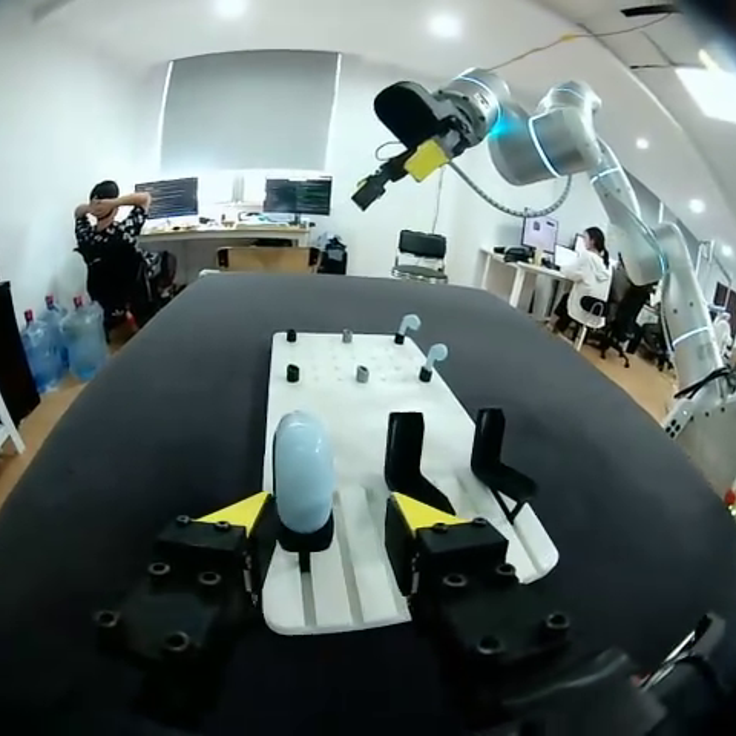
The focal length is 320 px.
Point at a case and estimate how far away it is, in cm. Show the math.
Pixel: (302, 468)
Edges: (272, 473), (333, 473)
Span in pixels = 333 - 272 = 61 px
Real span ≈ 2.5 cm
Distance = focal length × real span / span in pixels = 320 × 2.5 / 61 = 13.1 cm
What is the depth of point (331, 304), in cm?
49.4
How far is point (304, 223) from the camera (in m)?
2.224
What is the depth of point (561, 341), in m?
0.467
